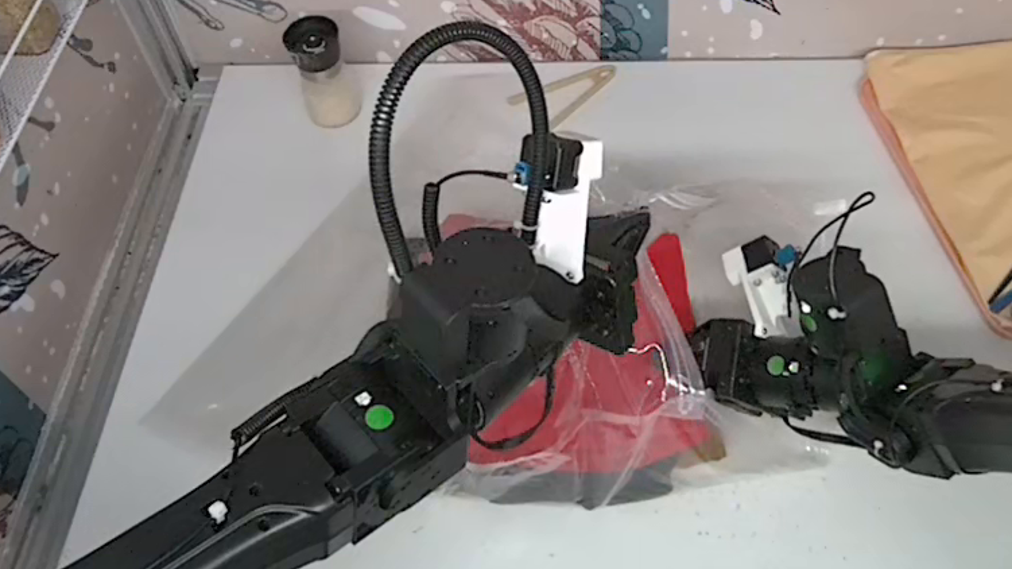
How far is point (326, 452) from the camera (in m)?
0.534
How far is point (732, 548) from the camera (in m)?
0.862
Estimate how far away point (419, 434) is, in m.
0.537
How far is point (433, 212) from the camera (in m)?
0.628
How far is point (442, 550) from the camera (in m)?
0.866
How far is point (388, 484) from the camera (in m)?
0.526
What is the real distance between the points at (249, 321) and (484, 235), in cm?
51.3
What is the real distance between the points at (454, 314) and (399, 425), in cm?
7.6
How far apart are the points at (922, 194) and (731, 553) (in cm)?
45.6
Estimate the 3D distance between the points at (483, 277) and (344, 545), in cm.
15.8
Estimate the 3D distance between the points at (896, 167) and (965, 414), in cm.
52.7
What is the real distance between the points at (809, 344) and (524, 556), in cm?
32.5
